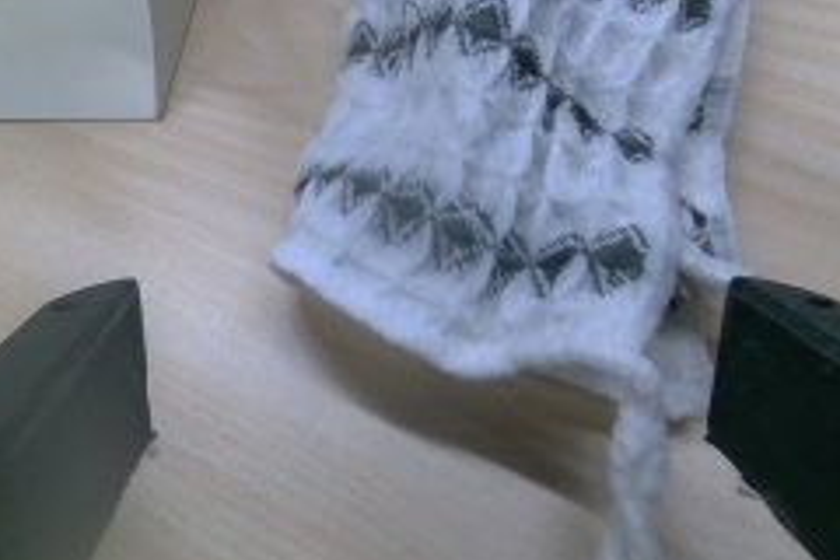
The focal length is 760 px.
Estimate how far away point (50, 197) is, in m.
0.172
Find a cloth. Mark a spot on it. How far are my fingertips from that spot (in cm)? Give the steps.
Where the fingertips would meet: at (422, 319), depth ≈ 11.2 cm
Cloth: at (530, 120), depth ≈ 12.8 cm
Ahead = object depth − fingertip depth = 12.8 − 11.2 = 1.6 cm
Right of the fingertips ≈ 1.9 cm
Down from the fingertips ≈ -3.3 cm
Distance = √(ahead² + right² + down²) = √(1.6² + 1.9² + (-3.3)²) = 4.1 cm
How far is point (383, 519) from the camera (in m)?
0.130
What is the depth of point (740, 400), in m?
0.088
